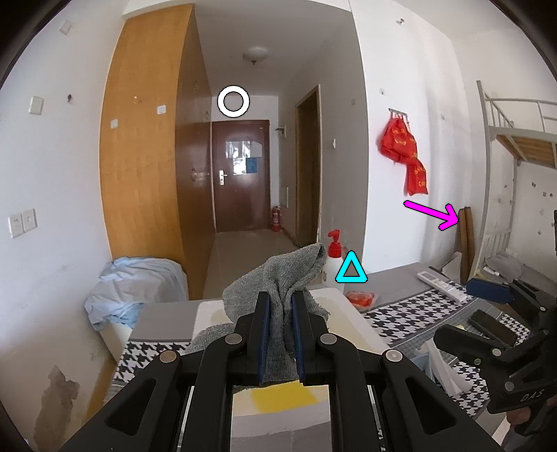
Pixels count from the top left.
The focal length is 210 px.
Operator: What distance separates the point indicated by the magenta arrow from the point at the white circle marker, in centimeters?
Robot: approx 381cm
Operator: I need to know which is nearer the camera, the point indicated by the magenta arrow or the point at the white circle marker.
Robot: Closer: the point indicated by the magenta arrow
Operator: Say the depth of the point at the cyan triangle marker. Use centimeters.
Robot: About 168cm.
